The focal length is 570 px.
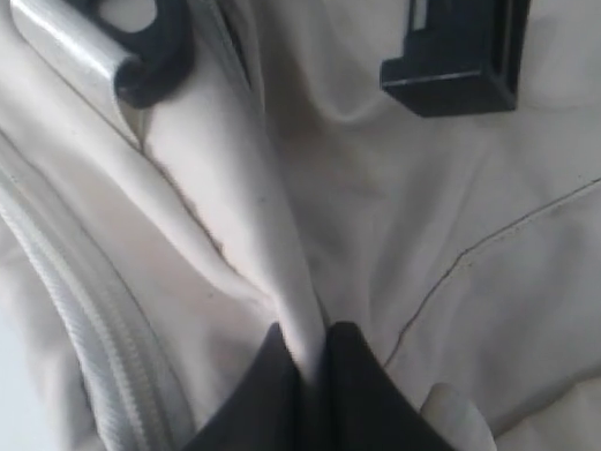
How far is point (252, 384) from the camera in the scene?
0.09 m

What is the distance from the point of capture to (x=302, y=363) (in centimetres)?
9.9

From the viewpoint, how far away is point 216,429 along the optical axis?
0.259ft

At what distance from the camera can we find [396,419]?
3.20 inches

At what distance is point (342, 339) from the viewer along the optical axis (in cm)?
10.7
